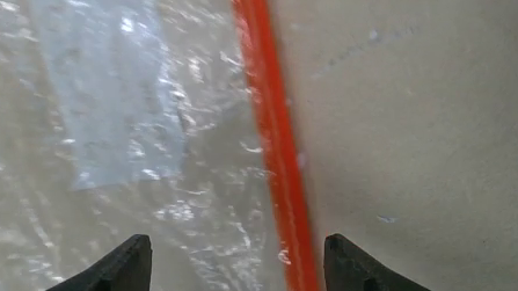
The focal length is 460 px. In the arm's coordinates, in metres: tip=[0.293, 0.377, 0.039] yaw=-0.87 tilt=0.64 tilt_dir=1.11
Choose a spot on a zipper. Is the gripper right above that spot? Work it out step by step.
Zipper: pixel (279, 179)
Spot straight below the gripper: (256, 218)
Offset right in the image ≈ 0.009 m
Offset up in the image ≈ 0.016 m
Image right, in the arm's axes = (cos(yaw), sin(yaw)) = (cos(-0.87), sin(-0.87)) = (0.645, -0.764)
Image up, in the arm's axes = (-sin(yaw), cos(yaw)) = (0.764, 0.645)
Move = offset right · image right + offset up · image up = 0.009 · (0.645, -0.764) + 0.016 · (0.764, 0.645) = (0.018, 0.003) m
Target = tip + move = (0.293, 0.377) + (0.018, 0.003) = (0.311, 0.380) m
Length of the move = √(0.018² + 0.003²) = 0.018 m
Lined up (within 0.02 m)? 0.018 < 0.02, so yes
